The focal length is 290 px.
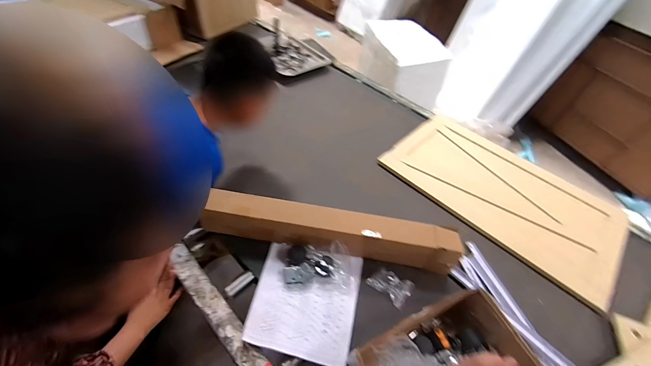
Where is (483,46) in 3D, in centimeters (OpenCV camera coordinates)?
(112.3, -96.0, 203.2)

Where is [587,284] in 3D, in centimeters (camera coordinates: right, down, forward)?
(62.4, 24.0, 68.6)

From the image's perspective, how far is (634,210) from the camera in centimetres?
196.9

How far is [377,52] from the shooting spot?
2.08 m

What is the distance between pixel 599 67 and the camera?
178.6 centimetres

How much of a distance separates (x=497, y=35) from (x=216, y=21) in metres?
1.82

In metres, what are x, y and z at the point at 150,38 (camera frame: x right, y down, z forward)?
(-0.719, -0.595, 1.186)

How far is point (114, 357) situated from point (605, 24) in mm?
3038

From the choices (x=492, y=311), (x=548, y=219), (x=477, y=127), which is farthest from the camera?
(x=477, y=127)

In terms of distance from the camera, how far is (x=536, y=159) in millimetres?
2172

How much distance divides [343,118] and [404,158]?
55.1 cm

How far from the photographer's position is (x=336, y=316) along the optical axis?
62.3 centimetres

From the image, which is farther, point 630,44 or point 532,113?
point 532,113

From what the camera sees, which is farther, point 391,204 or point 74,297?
point 391,204

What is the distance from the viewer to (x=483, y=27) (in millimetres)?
2007

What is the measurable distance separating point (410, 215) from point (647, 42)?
1598mm

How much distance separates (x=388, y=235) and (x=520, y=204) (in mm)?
450

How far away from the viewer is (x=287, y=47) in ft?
4.27

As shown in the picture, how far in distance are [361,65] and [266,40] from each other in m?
1.19

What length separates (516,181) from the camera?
89.2 centimetres

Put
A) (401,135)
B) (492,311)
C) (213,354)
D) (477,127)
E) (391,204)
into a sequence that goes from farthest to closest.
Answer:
(477,127) > (391,204) > (401,135) > (213,354) > (492,311)

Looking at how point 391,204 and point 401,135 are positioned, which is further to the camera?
point 391,204

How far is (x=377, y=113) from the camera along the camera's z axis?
1329 millimetres
